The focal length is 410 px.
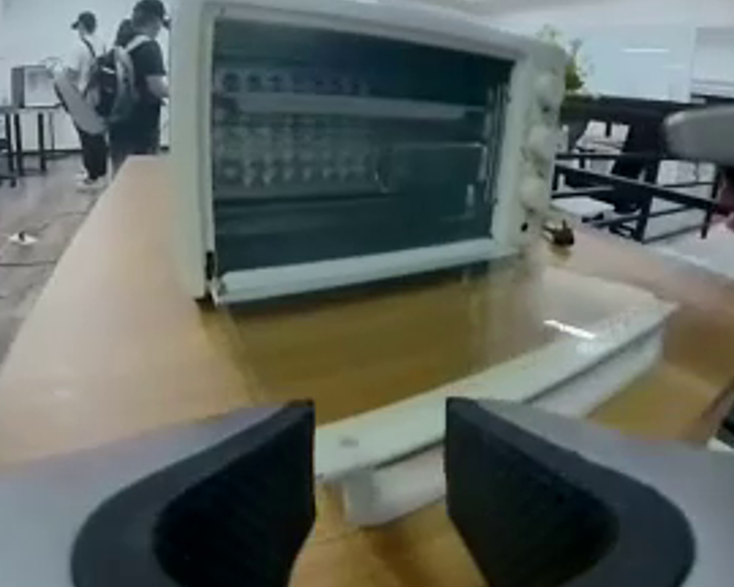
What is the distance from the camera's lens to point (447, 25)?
0.326 m

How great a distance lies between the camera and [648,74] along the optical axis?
437.1 centimetres

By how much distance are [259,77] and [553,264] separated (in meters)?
0.407

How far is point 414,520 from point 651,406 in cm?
18.4

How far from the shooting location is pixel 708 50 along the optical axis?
12.301 ft

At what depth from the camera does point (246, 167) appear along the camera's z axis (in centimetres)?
34.4

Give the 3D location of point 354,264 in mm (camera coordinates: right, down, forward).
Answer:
(-12, -28, 405)

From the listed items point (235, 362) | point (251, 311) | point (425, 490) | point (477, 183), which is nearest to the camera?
point (425, 490)

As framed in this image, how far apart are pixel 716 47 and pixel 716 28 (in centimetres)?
26.1

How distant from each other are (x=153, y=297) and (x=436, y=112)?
0.343 metres

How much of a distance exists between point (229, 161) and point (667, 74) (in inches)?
249.31

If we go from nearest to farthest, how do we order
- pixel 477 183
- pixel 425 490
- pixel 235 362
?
1. pixel 425 490
2. pixel 235 362
3. pixel 477 183

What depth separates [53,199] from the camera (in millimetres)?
3261

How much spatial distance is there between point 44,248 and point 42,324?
2761 millimetres

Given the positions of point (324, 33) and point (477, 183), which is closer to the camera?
point (324, 33)

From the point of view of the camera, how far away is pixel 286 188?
1.216 feet

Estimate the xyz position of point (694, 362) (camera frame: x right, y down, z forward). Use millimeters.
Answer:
(272, 70, 292)

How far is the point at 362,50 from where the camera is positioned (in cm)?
33.7

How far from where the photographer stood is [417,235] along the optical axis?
45.4 cm

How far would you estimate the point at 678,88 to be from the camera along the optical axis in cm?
418.2

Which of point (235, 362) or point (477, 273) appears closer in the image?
point (235, 362)

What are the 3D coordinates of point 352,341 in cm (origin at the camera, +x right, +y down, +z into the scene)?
(-1.2, 3.9, 33.5)
